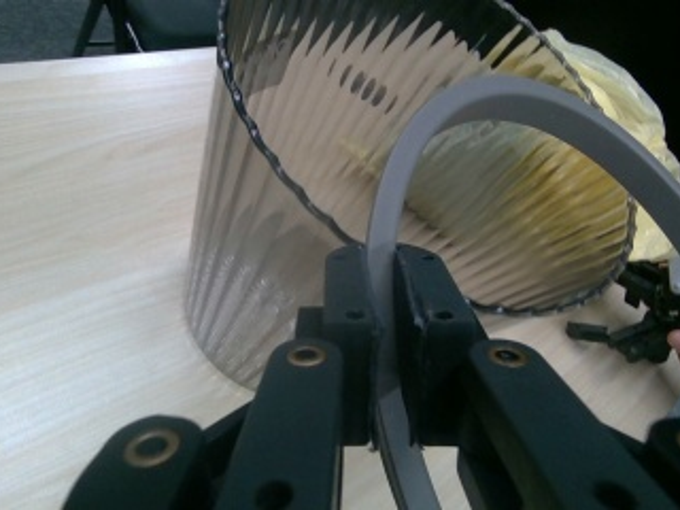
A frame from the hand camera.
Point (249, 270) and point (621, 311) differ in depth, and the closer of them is point (249, 270).
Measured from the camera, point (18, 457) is twenty-eight centimetres away.
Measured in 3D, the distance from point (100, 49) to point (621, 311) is one hundred twenty-three centimetres.
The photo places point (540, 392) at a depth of six centimetres.
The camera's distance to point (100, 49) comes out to one hundred twelve centimetres.
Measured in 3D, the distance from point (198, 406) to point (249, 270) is eighteen centimetres.
